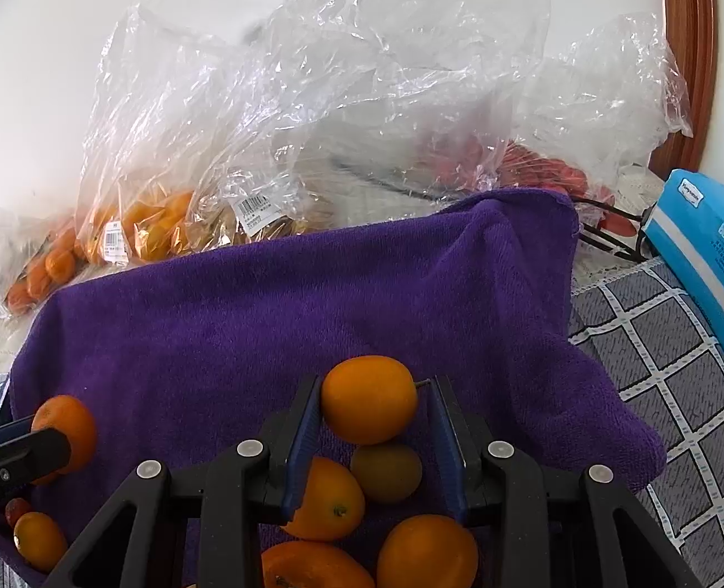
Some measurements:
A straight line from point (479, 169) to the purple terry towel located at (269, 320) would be 0.16 m long.
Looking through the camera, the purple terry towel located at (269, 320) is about 0.18 m away.
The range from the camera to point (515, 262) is 0.15 m.
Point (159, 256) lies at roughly 0.24 m from the camera.
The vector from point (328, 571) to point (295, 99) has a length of 0.23 m.
